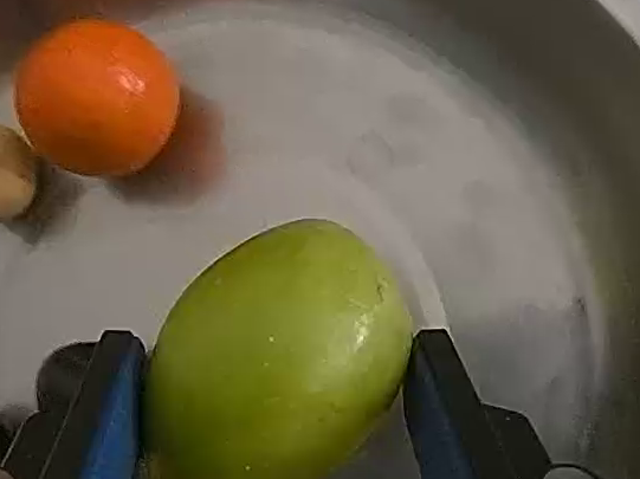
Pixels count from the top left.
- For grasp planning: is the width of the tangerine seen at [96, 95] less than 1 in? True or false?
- False
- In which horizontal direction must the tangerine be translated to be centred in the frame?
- Right
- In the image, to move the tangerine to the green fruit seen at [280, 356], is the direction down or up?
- Down
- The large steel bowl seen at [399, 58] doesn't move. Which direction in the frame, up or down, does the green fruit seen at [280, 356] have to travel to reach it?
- Up
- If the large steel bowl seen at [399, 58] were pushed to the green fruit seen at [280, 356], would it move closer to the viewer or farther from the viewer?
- Closer
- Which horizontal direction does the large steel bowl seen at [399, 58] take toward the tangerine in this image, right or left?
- Left
